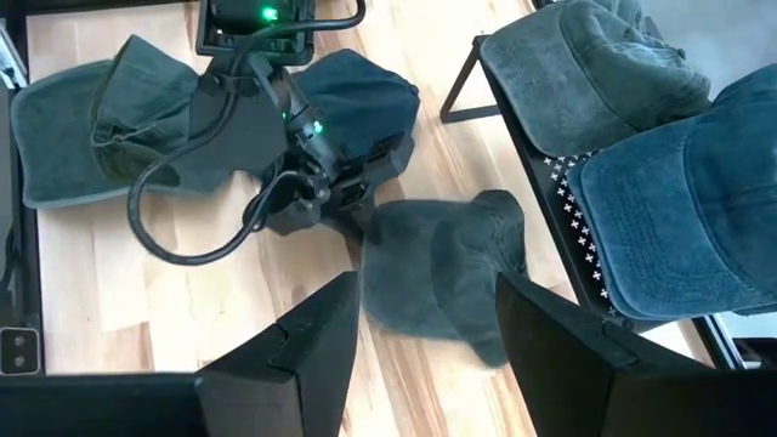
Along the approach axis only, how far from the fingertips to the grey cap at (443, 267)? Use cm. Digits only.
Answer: 28.6
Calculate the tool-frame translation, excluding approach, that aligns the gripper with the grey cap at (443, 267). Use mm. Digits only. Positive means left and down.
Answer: (-41, 143)
